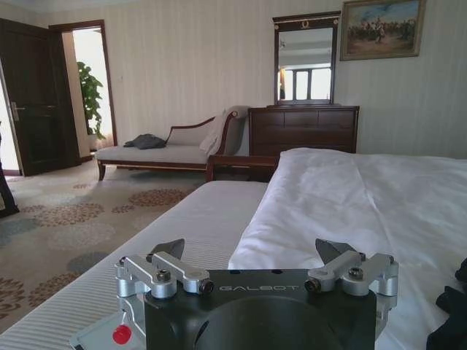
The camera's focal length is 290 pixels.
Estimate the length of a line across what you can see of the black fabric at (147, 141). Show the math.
Actual span ≈ 50.1 cm
Edge pixels: (127, 141), (165, 141)
Span in pixels = 165 − 127 = 38 px
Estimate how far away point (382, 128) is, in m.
3.179
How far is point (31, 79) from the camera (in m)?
3.664
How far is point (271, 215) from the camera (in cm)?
72.3
